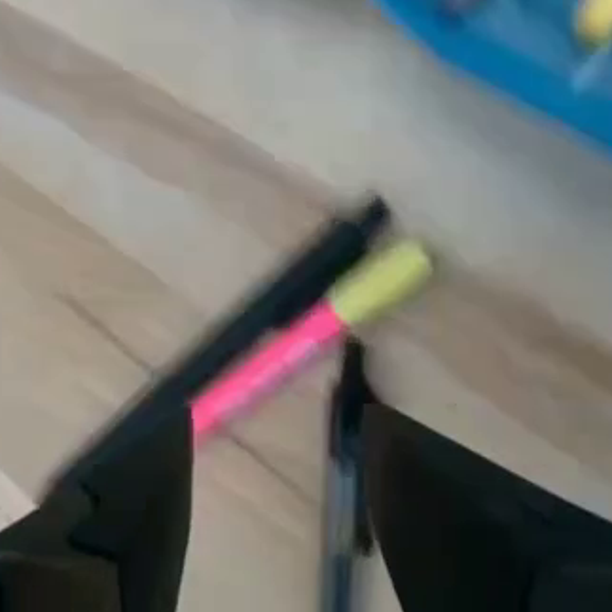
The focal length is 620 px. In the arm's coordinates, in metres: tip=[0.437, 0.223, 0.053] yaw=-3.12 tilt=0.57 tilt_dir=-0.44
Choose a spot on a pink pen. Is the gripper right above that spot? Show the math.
Pink pen: pixel (260, 359)
Going straight down, the gripper lands at: (363, 376)
Error right in the image ≈ -0.026 m
Error up in the image ≈ 0.003 m
Image right, in the arm's axes = (cos(yaw), sin(yaw)) = (cos(-3.12), sin(-3.12)) = (-1.000, -0.022)
Image up, in the arm's axes = (-sin(yaw), cos(yaw)) = (0.022, -1.000)
Move = error right * image right + error up * image up = -0.026 * (-1.000, -0.022) + 0.003 * (0.022, -1.000) = (0.026, -0.002) m
Target = tip + move = (0.437, 0.223) + (0.026, -0.002) = (0.463, 0.221) m
Distance to move = sqrt(0.026^2 + (-0.002)^2) = 0.026 m
Lined up (within 0.02 m)? 0.026 >= 0.02, so no
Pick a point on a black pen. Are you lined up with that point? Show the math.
Black pen: pixel (338, 529)
Going straight down, the gripper lands at: (363, 376)
Error right in the image ≈ -0.005 m
Error up in the image ≈ -0.041 m
Image right, in the arm's axes = (cos(yaw), sin(yaw)) = (cos(-3.12), sin(-3.12)) = (-1.000, -0.022)
Image up, in the arm's axes = (-sin(yaw), cos(yaw)) = (0.022, -1.000)
Move = error right * image right + error up * image up = -0.005 * (-1.000, -0.022) + (-0.041) * (0.022, -1.000) = (0.004, 0.041) m
Target = tip + move = (0.437, 0.223) + (0.004, 0.041) = (0.441, 0.264) m
Distance to move = sqrt(0.004^2 + 0.041^2) = 0.041 m
Lined up (within 0.02 m)? 0.041 >= 0.02, so no
